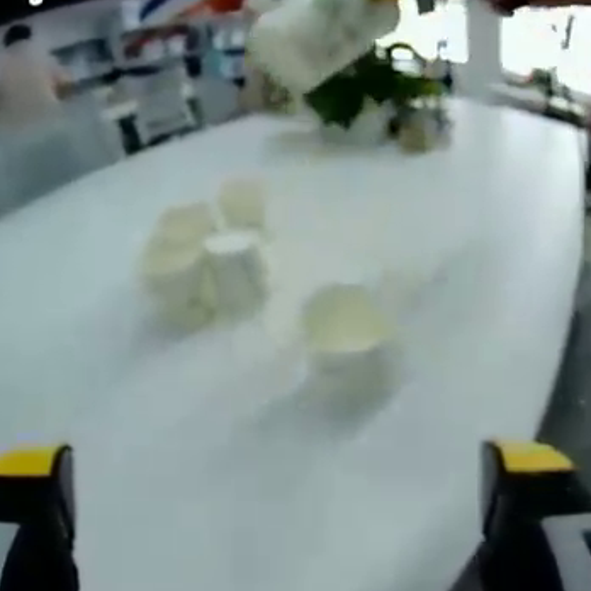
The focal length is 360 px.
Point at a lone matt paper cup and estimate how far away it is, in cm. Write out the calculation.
Pixel: (347, 335)
Edges: (304, 339), (391, 339)
Span in the image = 391 - 304 = 87 px
Real span ≈ 5.8 cm
Distance from the camera = focal length * real span / span in the image = 360 * 5.8 / 87 = 24.0 cm
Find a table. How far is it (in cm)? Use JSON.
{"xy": [197, 454], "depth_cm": 26.4}
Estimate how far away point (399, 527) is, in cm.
19.8
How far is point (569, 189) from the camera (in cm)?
59.4
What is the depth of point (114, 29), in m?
3.64
